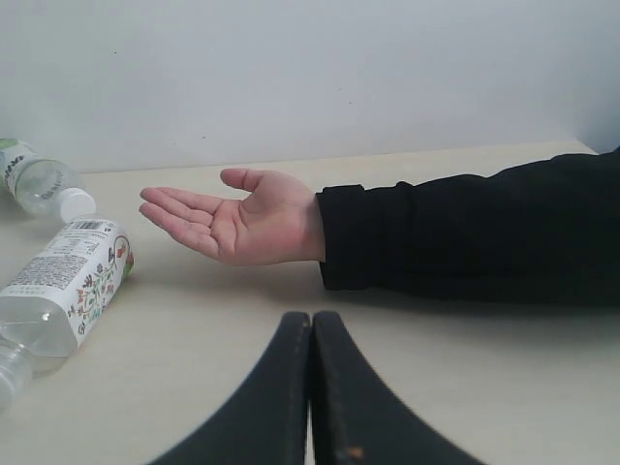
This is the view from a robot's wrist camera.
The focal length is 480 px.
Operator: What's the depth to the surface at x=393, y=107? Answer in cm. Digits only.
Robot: 67.0
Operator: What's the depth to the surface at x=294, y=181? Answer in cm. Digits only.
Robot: 40.3
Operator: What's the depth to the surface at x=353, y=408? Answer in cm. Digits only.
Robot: 7.5
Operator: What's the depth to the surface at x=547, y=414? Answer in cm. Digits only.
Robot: 32.2
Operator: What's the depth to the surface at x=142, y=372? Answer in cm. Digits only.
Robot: 36.6
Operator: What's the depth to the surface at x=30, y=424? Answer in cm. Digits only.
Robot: 33.0
